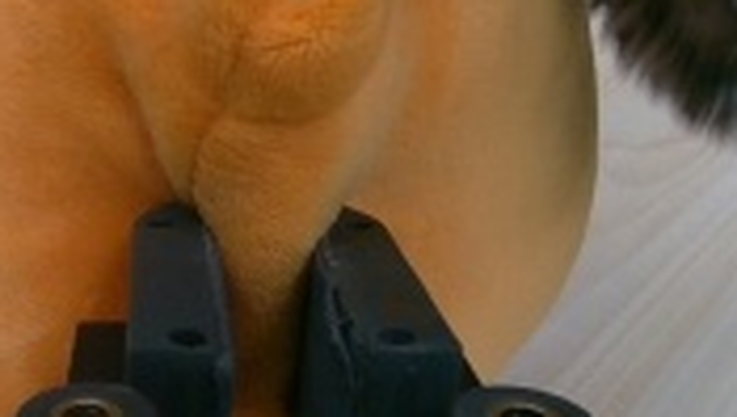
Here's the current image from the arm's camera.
**depth of the spot at (56, 2)
No need to be exact. Write numbers in words.**
Eleven centimetres.

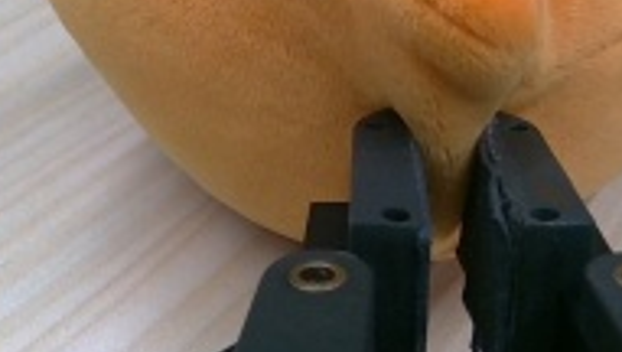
**depth of the spot at (551, 115)
No need to be exact. Write numbers in words.**
Ten centimetres.

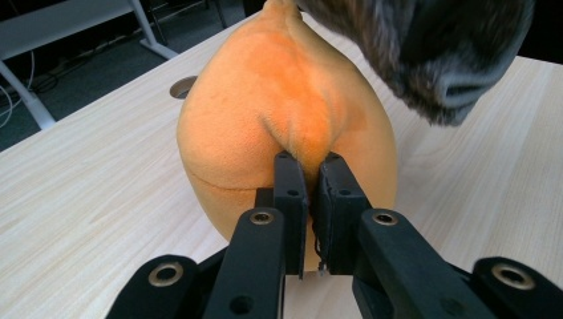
**depth of the spot at (156, 231)
No need to be exact. Write numbers in words.**
Twenty-two centimetres.

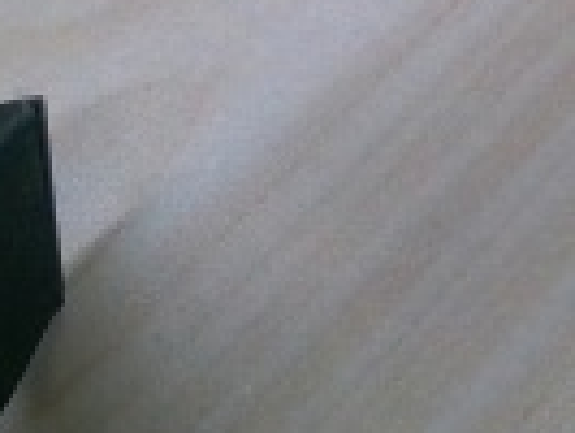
**depth of the spot at (231, 54)
No need to be exact. Write numbers in words.**
Twelve centimetres.

